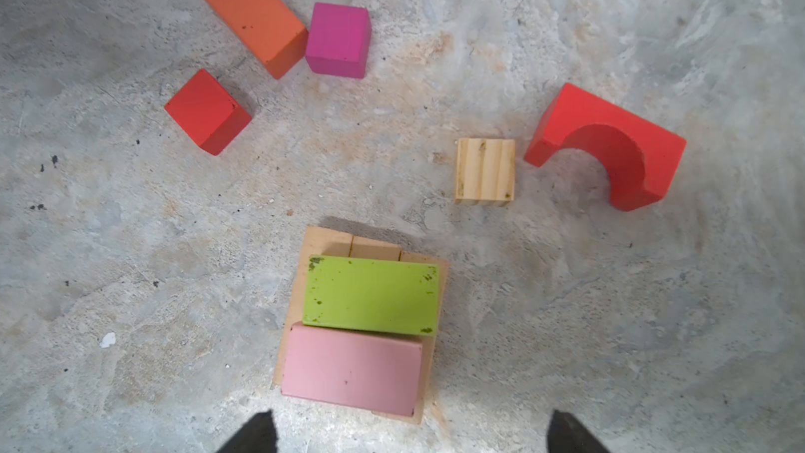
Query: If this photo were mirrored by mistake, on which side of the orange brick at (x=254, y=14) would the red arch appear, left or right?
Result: left
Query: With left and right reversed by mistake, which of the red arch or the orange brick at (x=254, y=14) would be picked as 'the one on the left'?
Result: the red arch
